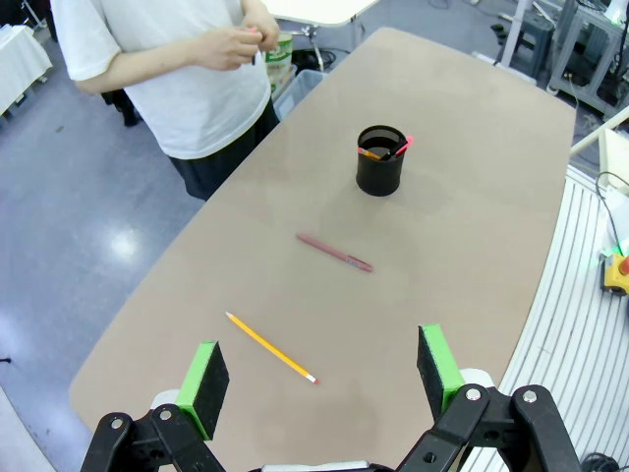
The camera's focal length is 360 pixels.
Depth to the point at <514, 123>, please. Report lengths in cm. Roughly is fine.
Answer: 71
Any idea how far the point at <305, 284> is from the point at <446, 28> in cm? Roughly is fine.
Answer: 298
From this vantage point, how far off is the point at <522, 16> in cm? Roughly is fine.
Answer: 172
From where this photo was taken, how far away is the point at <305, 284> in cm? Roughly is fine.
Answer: 58
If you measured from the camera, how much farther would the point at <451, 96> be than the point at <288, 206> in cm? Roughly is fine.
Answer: 11
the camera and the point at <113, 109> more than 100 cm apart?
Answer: Yes
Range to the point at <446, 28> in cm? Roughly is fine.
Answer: 255
